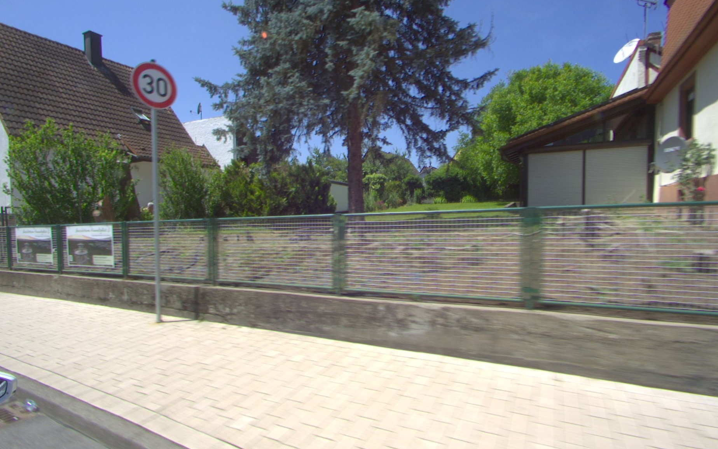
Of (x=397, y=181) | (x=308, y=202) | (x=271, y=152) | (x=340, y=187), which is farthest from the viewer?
(x=397, y=181)

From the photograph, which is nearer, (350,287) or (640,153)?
(350,287)

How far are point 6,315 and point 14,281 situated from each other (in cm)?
260

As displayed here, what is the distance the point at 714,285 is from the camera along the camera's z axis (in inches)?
123

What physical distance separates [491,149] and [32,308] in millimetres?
24837

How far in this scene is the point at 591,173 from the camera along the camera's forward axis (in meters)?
13.9

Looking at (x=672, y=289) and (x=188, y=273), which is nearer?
(x=672, y=289)

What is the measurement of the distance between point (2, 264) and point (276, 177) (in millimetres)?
8586

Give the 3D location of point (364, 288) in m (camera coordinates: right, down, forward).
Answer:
(0.07, 0.73, 4.51)

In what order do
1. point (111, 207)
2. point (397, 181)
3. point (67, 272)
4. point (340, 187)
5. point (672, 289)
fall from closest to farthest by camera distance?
1. point (672, 289)
2. point (67, 272)
3. point (111, 207)
4. point (340, 187)
5. point (397, 181)

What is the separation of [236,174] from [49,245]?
781 cm

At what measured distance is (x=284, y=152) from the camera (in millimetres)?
14699

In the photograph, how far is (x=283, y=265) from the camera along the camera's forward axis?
5.80 meters

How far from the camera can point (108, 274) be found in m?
6.62

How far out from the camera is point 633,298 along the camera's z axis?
339cm

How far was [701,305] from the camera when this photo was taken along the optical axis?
10.3 ft

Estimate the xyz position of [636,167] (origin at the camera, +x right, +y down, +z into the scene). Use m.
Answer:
(9.61, -1.89, 13.35)

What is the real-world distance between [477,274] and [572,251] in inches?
50.2

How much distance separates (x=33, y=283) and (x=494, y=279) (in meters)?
8.66

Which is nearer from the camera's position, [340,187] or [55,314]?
[55,314]

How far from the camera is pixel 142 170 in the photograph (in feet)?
55.9

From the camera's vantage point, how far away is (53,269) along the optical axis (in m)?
7.44

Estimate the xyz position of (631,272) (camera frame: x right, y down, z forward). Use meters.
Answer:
(2.76, 0.47, 3.88)
